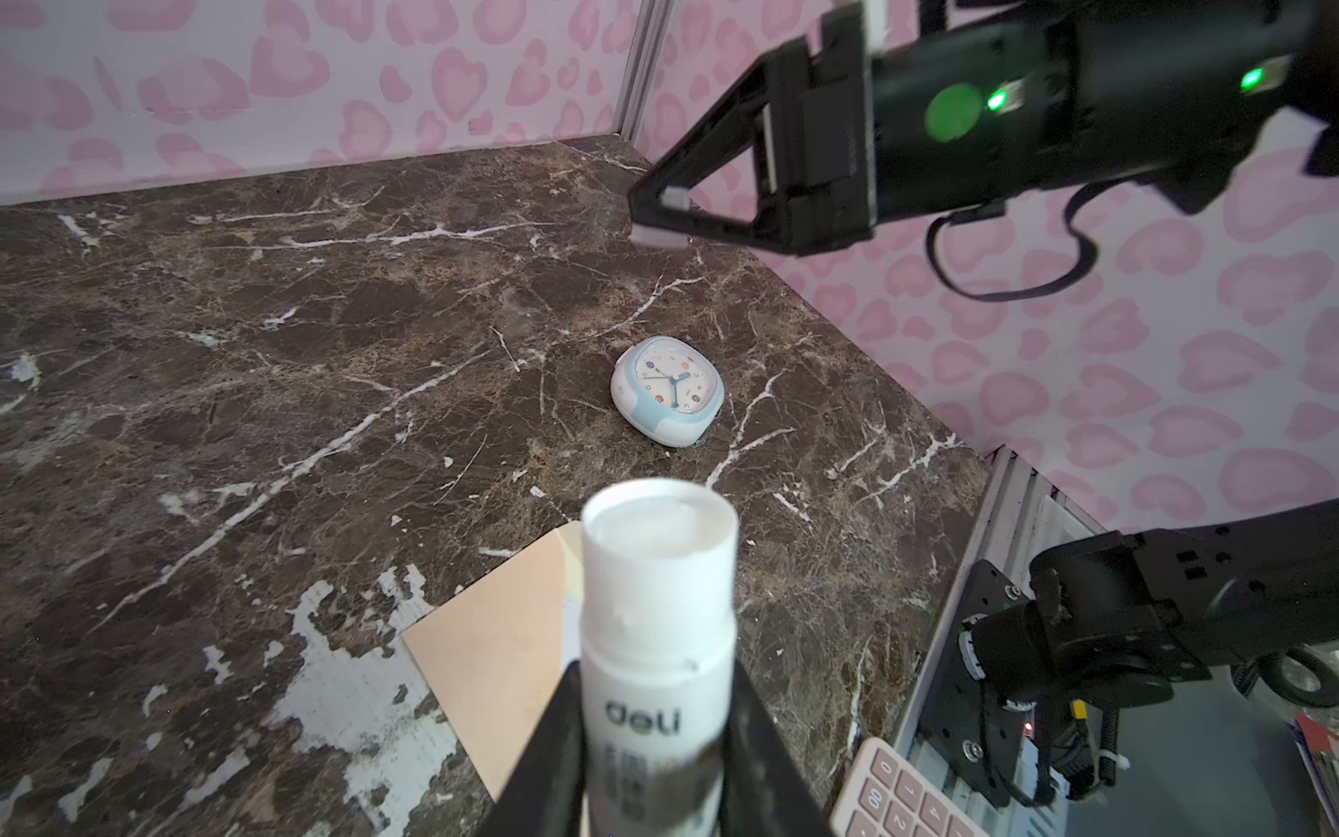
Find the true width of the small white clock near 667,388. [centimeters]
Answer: Close to 9.6 cm.
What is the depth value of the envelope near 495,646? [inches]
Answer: Maybe 11.4 in.
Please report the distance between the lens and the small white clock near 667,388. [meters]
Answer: About 0.424 m.
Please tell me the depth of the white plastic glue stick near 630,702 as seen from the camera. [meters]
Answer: Around 0.067 m.
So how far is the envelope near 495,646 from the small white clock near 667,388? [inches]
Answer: They're about 9.2 in apart.
